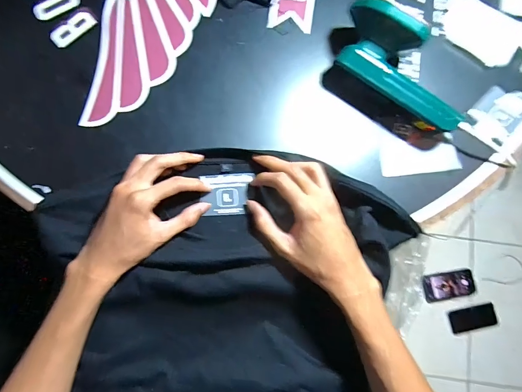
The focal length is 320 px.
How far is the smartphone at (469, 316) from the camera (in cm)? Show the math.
Opposite edges: (449, 324), (495, 313)
True span across the line of sight ≈ 13.5 cm
Span in the image = sqrt((495 - 449)^2 + (324 - 313)^2) = 47 px
Depth = focal length * true span / span in the image = 320 * 13.5 / 47 = 91.9 cm
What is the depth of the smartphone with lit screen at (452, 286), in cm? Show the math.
Opposite edges: (423, 290), (474, 280)
True span across the line of sight ≈ 15.0 cm
Span in the image = sqrt((474 - 423)^2 + (290 - 280)^2) = 52 px
Depth = focal length * true span / span in the image = 320 * 15.0 / 52 = 92.3 cm
